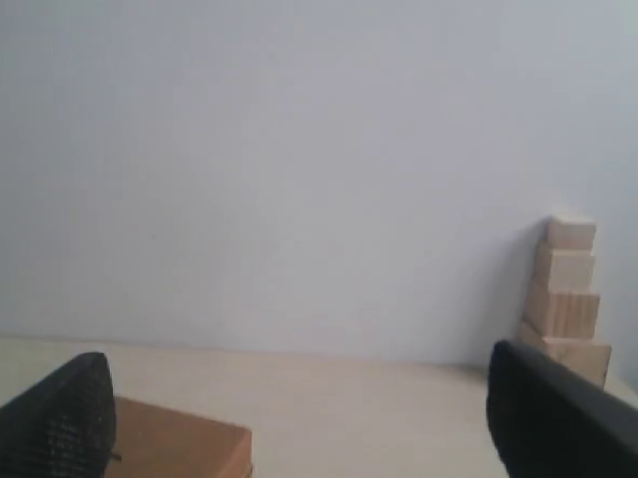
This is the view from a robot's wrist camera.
Query: Along the gripper's pointing direction, how far is the fingertip plane from the box seen at x=176, y=464?
a) 11 cm
b) 19 cm
Result: b) 19 cm
Query: What two moves in the plane at right angles to the fingers would put the TCP in line with the box seen at x=176, y=464?
a) right by 8 cm, then up by 20 cm
b) right by 8 cm, then down by 20 cm
c) left by 8 cm, then up by 20 cm
d) left by 8 cm, then down by 20 cm
Result: d) left by 8 cm, then down by 20 cm
